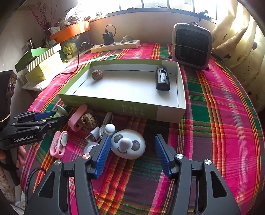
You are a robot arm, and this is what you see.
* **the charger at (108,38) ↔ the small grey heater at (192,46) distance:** 0.386 meters
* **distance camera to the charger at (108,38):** 0.397 meters
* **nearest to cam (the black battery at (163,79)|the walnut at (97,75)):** The black battery
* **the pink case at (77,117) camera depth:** 0.148 meters
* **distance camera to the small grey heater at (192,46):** 0.194 meters
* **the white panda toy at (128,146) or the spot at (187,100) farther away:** The spot at (187,100)
